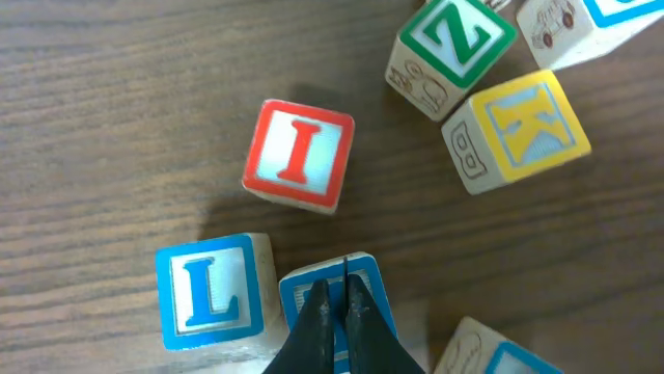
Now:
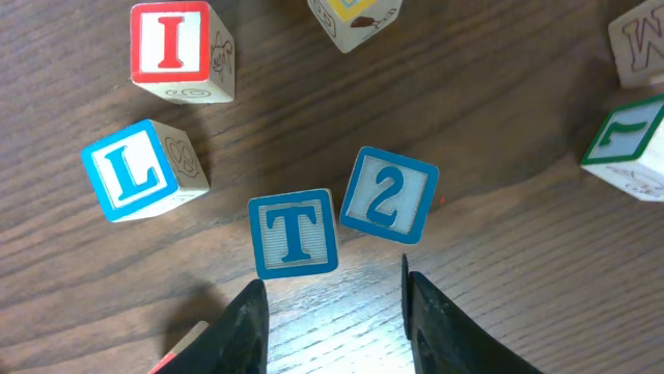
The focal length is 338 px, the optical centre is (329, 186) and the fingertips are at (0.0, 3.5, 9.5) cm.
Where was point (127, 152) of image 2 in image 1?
[212, 268]
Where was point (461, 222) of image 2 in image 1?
out of view
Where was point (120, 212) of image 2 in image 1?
[183, 341]
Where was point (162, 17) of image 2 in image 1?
[297, 120]
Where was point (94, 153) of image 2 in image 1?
[173, 258]
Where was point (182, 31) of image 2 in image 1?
[315, 143]
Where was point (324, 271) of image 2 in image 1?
out of view
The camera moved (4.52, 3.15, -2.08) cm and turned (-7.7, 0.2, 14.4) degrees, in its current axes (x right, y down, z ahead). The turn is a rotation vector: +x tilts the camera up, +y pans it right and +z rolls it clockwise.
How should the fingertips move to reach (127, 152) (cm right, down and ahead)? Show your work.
In image 1: (212, 268)
Lens distortion: small
With the camera's turn undone = (212, 268) rotated by (7.7, -0.2, -14.4) degrees = (232, 247)
Parallax in x = 232 - 127 = 105 px
Pixels from centre = 232 - 329 = -97 px
Depth = (focal length · move right - pixels from centre · move ahead) / parallax = (338 · 4.52 - (-97) · (-2.08)) / 105 = (1527.76 - 201.76) / 105 = 1326 / 105 = 12.6 cm
Right of the camera = (x - centre x) · depth / focal length = (127 - 329) · 12.6 / 338 = -7.5 cm
Down from the camera = (y - centre y) · depth / focal length = (152 - 186) · 12.6 / 338 = -1.3 cm
Offset = (right, down, depth) - fingertips = (-7.5, -1.3, 12.6) - (0.0, 3.5, 9.5) = (-7.5, -4.8, 3.1) cm
Is that point where the fingertips would close? no
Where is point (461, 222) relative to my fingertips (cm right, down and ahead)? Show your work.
In image 1: out of view, so can't triangulate
Depth ≈ 15.0 cm
Right of the camera = (x - centre x) · depth / focal length = (461 - 329) · 15.0 / 338 = 5.9 cm
Down from the camera = (y - centre y) · depth / focal length = (222 - 186) · 15.0 / 338 = 1.6 cm
Offset = (right, down, depth) - fingertips = (5.9, 1.6, 15.0) - (0.0, 3.5, 9.5) = (5.9, -1.9, 5.5) cm
Is that point where the fingertips would close? no
